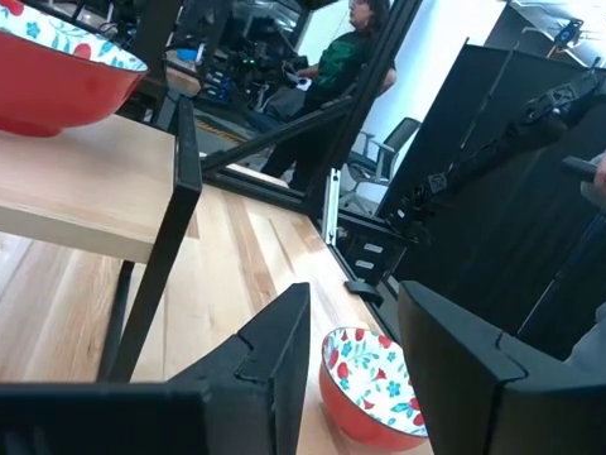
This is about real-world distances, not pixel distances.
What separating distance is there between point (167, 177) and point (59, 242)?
9.7 centimetres

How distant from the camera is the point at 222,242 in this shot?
1.829 ft

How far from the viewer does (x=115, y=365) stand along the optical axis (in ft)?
0.68

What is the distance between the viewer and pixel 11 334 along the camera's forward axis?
0.29m

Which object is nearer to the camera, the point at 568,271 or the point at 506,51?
the point at 568,271

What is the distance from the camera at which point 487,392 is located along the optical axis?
0.06 m

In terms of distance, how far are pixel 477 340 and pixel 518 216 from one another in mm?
2425

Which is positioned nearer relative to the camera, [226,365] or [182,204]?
[226,365]

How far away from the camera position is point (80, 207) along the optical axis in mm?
184

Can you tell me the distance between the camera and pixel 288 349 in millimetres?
69

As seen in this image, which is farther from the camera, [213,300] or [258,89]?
[258,89]

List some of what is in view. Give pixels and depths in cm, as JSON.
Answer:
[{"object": "floral bowl", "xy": [371, 387], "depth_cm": 37.8}]

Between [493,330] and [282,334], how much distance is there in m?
0.04

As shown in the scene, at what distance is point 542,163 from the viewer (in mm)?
2119

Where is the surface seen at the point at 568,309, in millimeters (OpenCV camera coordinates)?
(1288, 394, 1905)

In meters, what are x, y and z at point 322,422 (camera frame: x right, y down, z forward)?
(0.016, 0.161, 0.335)

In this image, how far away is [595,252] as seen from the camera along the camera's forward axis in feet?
6.05

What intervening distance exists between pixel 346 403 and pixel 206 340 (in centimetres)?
14.1
